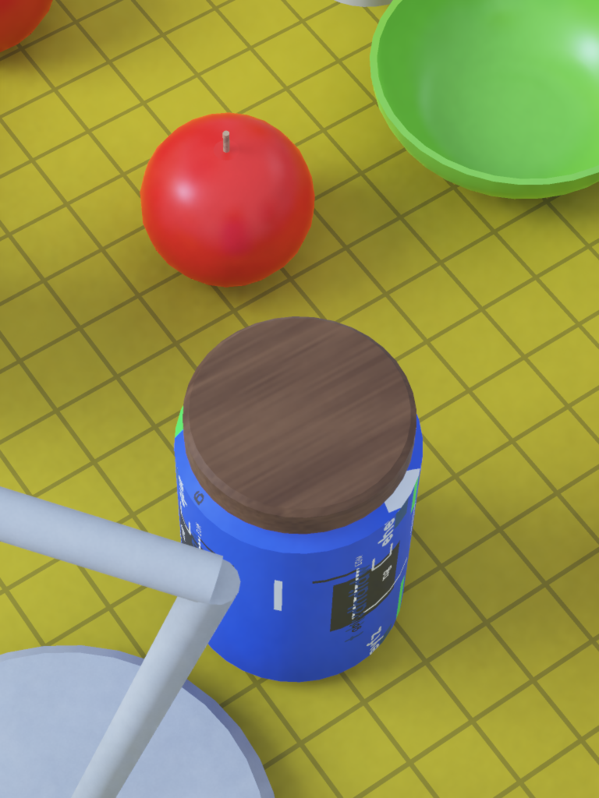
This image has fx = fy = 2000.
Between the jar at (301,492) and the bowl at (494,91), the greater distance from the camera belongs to the bowl.
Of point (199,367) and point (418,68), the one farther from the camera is point (418,68).
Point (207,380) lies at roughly 634 millimetres from the camera.
